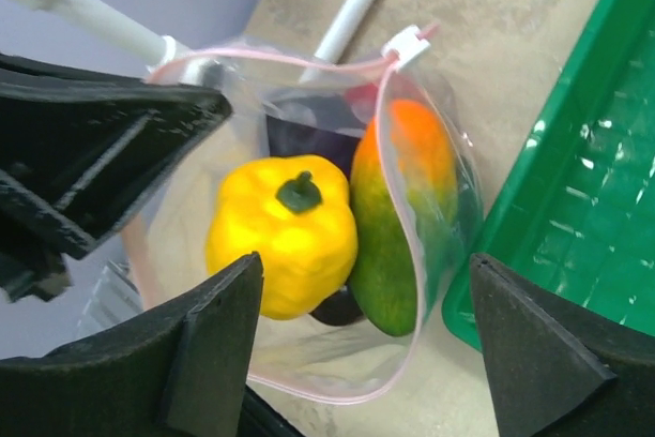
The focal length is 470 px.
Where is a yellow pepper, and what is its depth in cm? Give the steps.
Position in the image: (283, 217)
Endpoints: (275, 157), (286, 320)
Size in the image = sqrt((286 - 275)**2 + (320 - 157)**2) = 163 px
Physical size ~ 7.9 cm
Distance from the camera = focal length * physical size / size in the image = 470 * 7.9 / 163 = 22.8 cm
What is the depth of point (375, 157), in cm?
21.9
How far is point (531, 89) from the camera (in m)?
0.395
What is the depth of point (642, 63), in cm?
35.2
